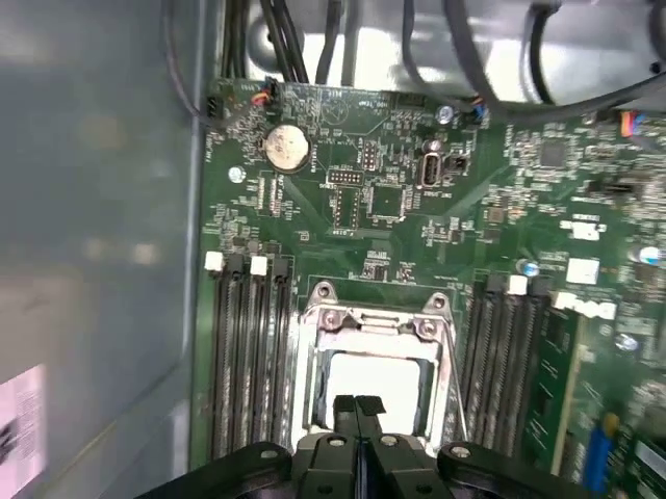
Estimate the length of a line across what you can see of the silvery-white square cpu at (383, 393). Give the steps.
Actual span ≈ 4.5 cm
Edge pixels: (326, 389), (418, 397)
Span in the image = √((418 − 326)² + (397 − 389)²) = 92 px
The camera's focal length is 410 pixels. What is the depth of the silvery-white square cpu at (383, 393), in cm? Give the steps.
Distance from the camera = focal length × actual span ÷ span in the image = 410 × 4.5 ÷ 92 = 20.1 cm
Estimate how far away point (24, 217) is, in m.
0.09
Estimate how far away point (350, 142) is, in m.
0.20
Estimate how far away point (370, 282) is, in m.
0.20
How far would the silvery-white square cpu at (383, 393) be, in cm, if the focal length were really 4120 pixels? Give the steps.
Distance from the camera = focal length × actual span ÷ span in the image = 4120 × 4.5 ÷ 92 = 201.5 cm
